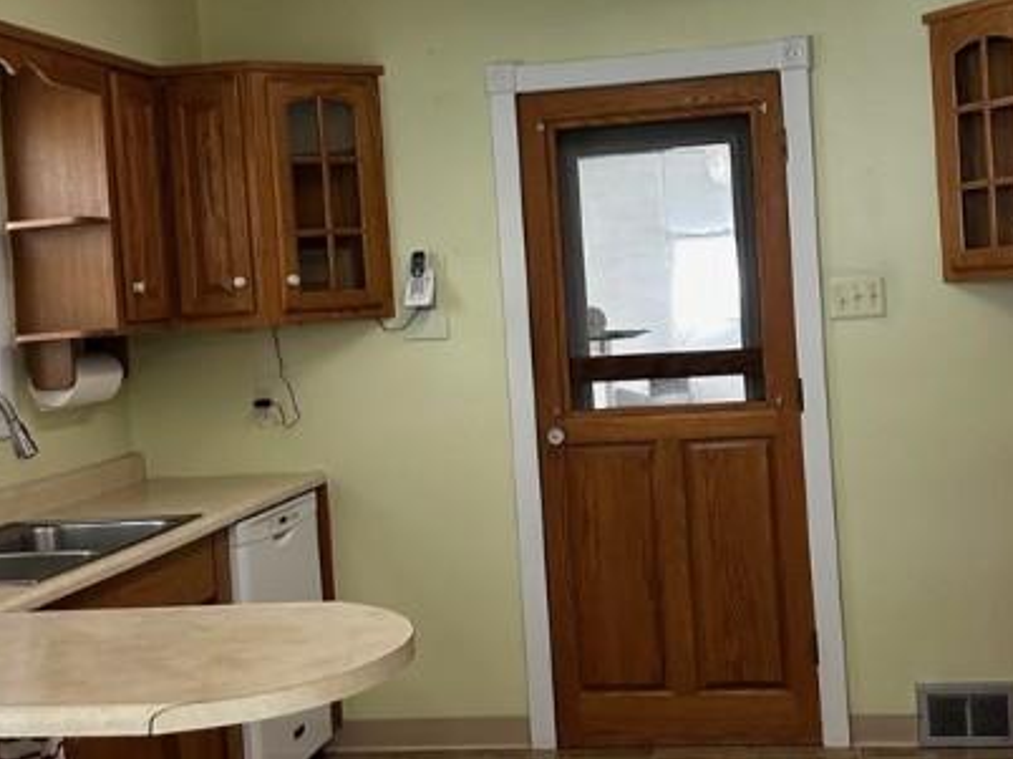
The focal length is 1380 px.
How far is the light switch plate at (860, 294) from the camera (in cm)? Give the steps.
Edges: (826, 297), (887, 297)
Physical span across the view ≈ 18.4 cm
Apparent span = 887 - 826 = 61 px
Depth = focal length · physical span / apparent span = 1380 · 18.4 / 61 = 416.3 cm
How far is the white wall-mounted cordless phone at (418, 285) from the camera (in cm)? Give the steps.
Edges: (419, 249), (419, 313)
Physical span across the view ≈ 20.4 cm
Apparent span = 313 - 249 = 64 px
Depth = focal length · physical span / apparent span = 1380 · 20.4 / 64 = 439.9 cm
